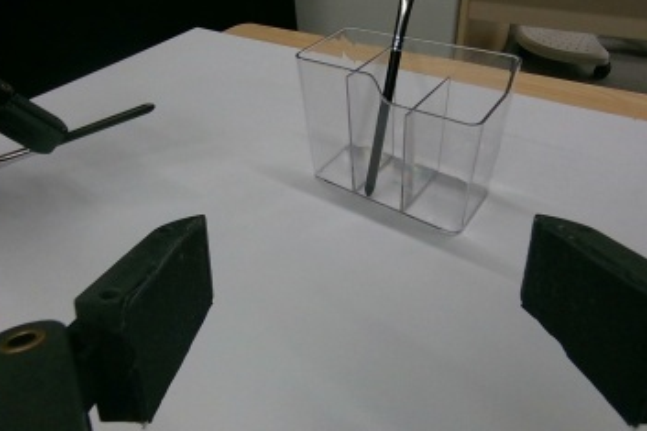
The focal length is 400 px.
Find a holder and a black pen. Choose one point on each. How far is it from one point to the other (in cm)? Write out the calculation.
Holder: pixel (453, 81), depth: about 26.4 cm
Black pen: pixel (389, 74), depth: about 27.0 cm
Difference in the image plane: about 4.2 cm
Depth difference = 27.0 - 26.4 = 0.6 cm
Distance = sqrt(difference in the image plane^2 + depth difference^2) = sqrt(4.2^2 + 0.6^2) = 4.2 cm
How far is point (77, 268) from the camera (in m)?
0.27
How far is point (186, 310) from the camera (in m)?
0.08
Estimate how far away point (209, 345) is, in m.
0.22
